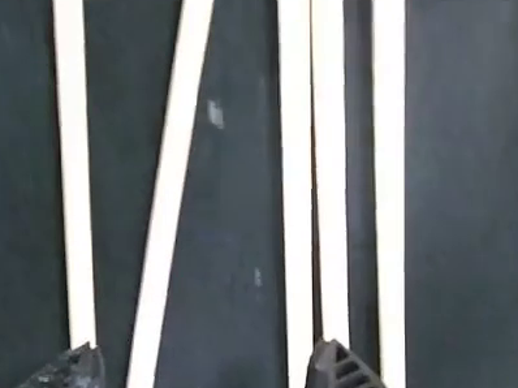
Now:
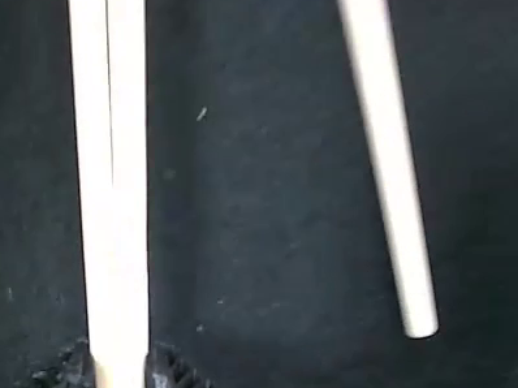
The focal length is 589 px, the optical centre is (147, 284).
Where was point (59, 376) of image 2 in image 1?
on the gripper
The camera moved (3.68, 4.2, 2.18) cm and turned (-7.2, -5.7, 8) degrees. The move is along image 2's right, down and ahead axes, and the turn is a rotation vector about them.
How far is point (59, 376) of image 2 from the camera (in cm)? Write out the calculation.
Same point in image 1: it moves with the camera, so can't triangulate
Depth by eye: about 11.7 cm
